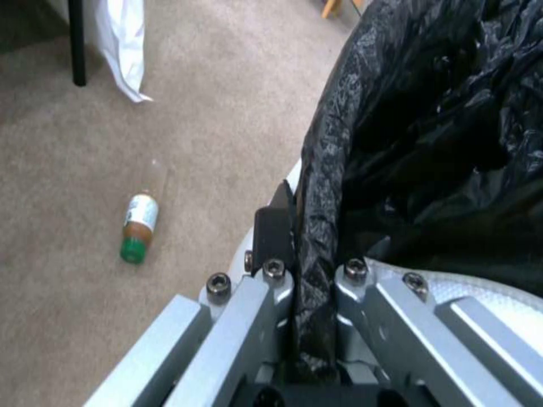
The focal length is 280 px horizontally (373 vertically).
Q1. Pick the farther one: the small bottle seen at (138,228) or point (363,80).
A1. The small bottle seen at (138,228).

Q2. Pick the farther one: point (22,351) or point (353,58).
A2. Point (22,351).

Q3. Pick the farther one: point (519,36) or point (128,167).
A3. Point (128,167).

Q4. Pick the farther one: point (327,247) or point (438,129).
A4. Point (438,129).

